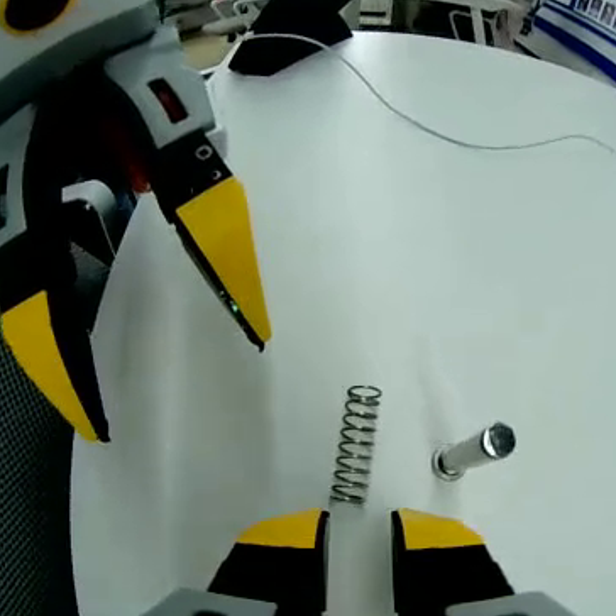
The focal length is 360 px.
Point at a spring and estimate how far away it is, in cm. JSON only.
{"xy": [349, 488], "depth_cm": 14.4}
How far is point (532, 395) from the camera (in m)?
0.168
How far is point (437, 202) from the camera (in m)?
0.226
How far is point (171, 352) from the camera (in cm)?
16.8
